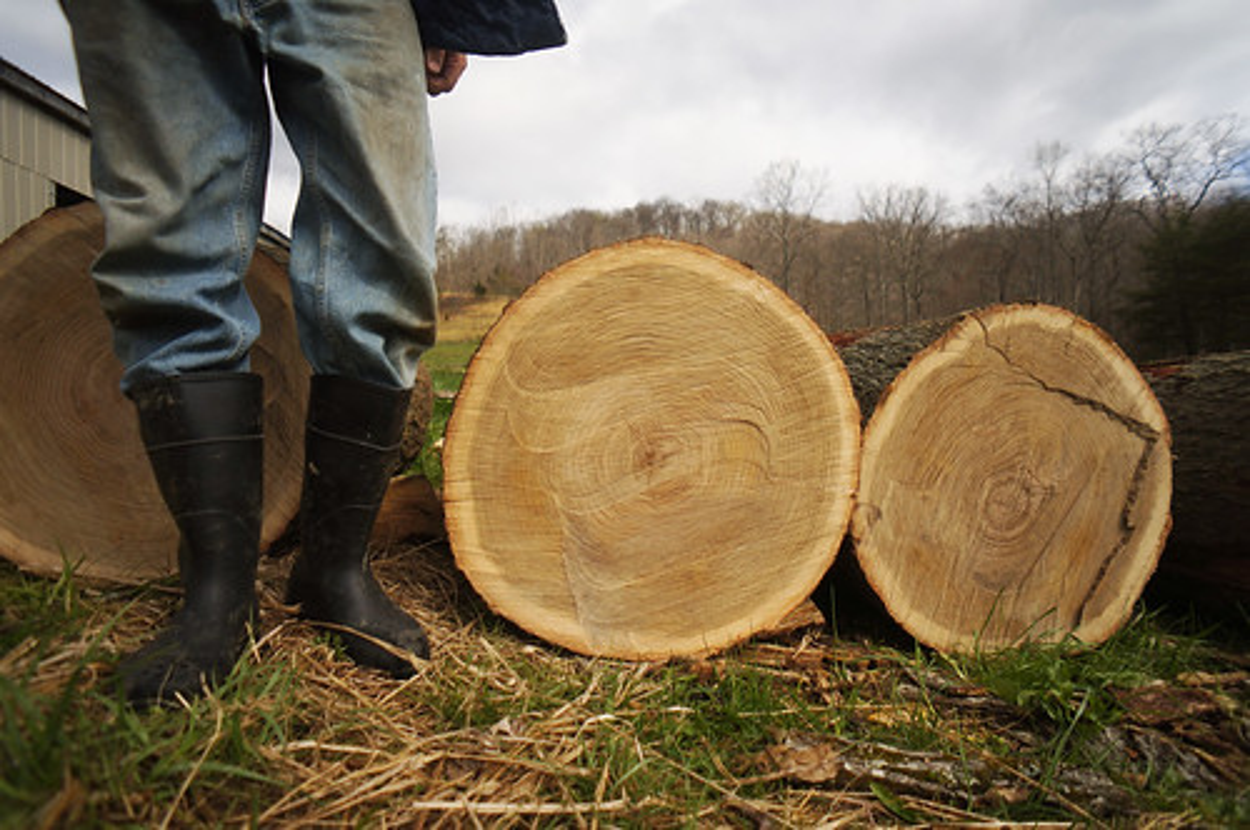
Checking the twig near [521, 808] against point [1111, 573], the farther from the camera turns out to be point [1111, 573].
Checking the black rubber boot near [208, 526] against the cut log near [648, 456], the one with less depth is the black rubber boot.
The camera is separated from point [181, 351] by 884 mm.
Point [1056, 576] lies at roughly 1282 mm from the camera.
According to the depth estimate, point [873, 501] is 1191 mm from the camera.
